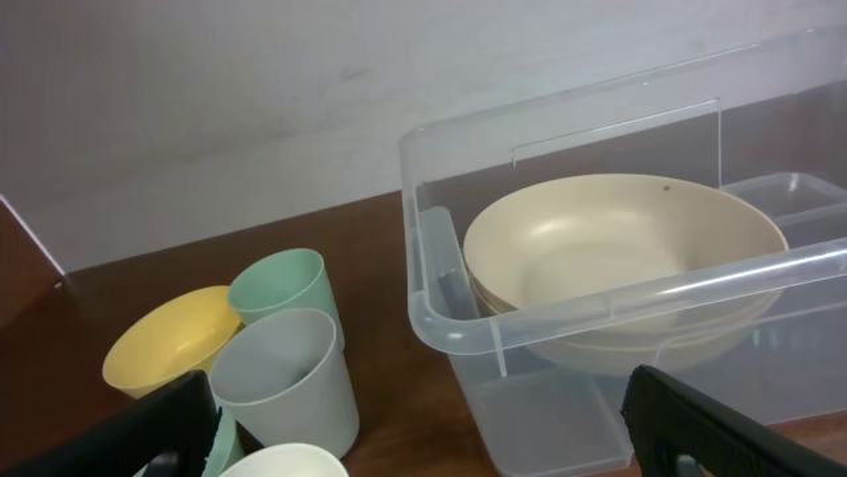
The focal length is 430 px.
[request] Pulling the green cup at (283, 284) toward the side edge of the photo it's farthest from: left or right?
[reply] Right.
[request] From the camera's view, which side of the green cup, left or right, is nearer to the gripper?
[reply] Right.
